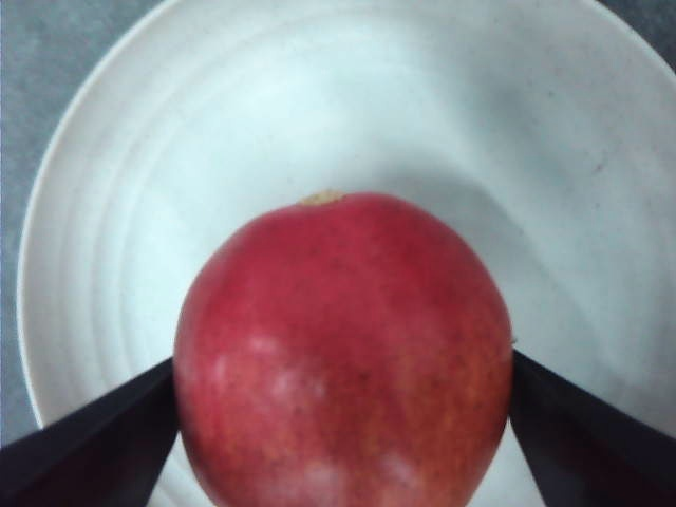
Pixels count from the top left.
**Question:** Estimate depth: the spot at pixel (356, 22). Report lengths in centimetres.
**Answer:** 13.8 cm

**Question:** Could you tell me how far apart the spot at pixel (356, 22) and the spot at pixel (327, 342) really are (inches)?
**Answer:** 3.9 in

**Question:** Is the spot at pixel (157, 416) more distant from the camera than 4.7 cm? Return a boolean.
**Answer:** True

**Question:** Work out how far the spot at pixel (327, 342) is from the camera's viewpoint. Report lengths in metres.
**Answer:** 0.082 m

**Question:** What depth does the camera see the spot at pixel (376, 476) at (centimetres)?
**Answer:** 8.0 cm

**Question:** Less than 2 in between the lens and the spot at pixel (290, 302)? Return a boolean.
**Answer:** False

